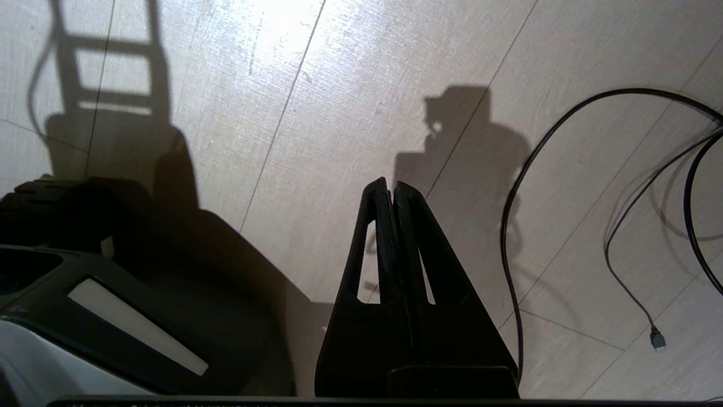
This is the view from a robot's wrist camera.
1. What is the distance between the camera and point [631, 36]? Report lengths in millimetres.
387 millimetres
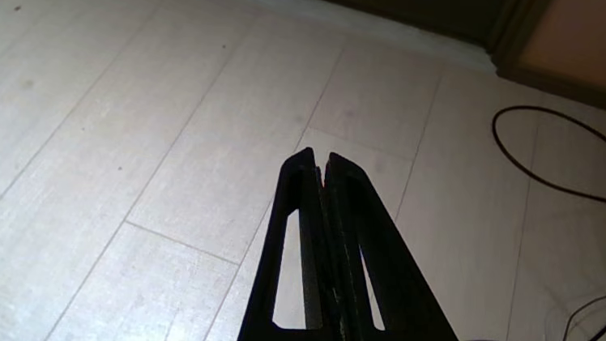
2. What is the distance between the camera and point [473, 15]? Report lengths in millimetres.
1072 millimetres
